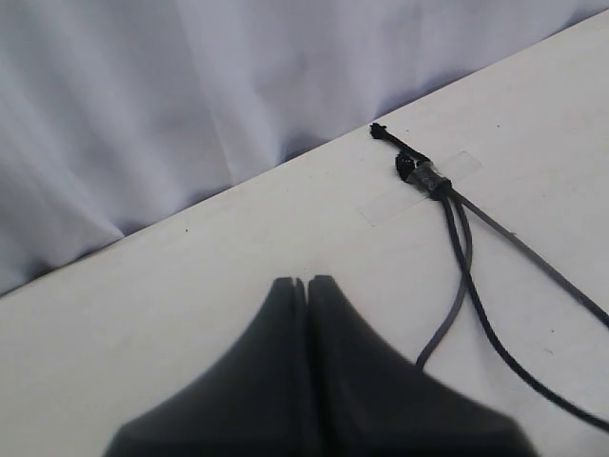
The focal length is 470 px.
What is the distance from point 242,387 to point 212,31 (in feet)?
1.263

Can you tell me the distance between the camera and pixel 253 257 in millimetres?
477

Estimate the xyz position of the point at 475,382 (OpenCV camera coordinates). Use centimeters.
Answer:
(13.7, 13.8, 37.4)

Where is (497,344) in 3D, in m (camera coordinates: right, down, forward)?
(0.160, 0.113, 0.390)

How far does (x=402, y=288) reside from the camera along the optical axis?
43.4 cm

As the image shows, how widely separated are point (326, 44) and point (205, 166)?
0.179 metres

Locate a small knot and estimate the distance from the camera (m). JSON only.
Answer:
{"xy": [416, 173], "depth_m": 0.501}

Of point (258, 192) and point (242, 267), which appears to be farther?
point (258, 192)

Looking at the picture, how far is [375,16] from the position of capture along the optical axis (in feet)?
1.580

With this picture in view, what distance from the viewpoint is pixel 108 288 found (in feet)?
1.564

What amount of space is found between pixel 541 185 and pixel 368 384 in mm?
481

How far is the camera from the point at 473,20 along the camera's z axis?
1.813 feet

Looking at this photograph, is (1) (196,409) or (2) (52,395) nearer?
(1) (196,409)

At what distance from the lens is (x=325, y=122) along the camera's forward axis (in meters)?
0.553

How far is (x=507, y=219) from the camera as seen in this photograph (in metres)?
0.464

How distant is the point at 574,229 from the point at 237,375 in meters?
0.460

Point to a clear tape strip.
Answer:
(459, 167)

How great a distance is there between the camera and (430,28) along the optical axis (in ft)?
1.743

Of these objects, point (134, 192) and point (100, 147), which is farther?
point (134, 192)
